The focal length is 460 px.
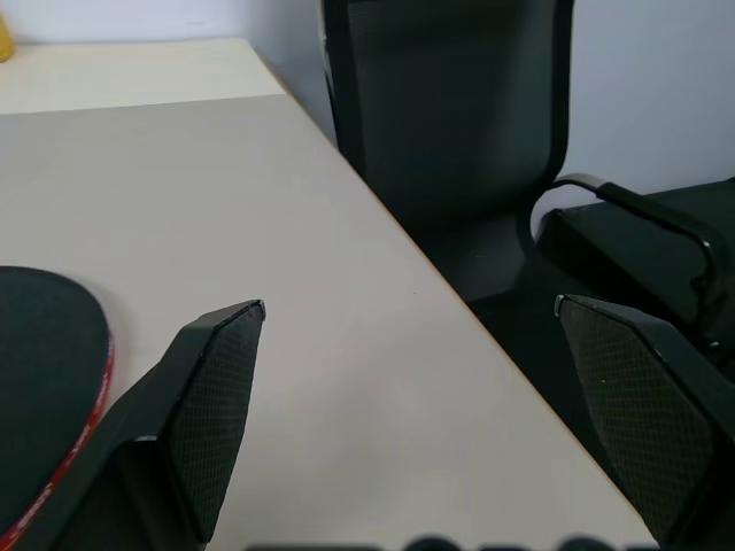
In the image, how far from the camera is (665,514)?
69 millimetres

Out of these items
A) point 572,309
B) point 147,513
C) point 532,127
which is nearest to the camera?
point 147,513

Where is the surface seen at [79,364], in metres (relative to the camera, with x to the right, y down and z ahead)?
(-0.133, 0.042, 0.211)

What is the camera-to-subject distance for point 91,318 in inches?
9.15

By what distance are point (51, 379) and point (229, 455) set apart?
0.560 ft

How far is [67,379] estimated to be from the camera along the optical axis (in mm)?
204

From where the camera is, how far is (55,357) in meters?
0.21

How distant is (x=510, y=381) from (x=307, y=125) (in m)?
0.36

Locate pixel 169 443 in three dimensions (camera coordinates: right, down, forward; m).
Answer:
(-0.026, 0.022, 0.060)

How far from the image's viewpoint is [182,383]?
0.07m

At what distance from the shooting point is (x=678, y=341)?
0.07 m

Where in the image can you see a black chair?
[447, 127]

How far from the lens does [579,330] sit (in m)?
0.10

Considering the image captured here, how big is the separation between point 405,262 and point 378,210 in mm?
66

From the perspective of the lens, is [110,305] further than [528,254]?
No

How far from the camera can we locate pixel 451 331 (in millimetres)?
238

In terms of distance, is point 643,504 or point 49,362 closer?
point 643,504

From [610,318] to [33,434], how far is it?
0.21 metres
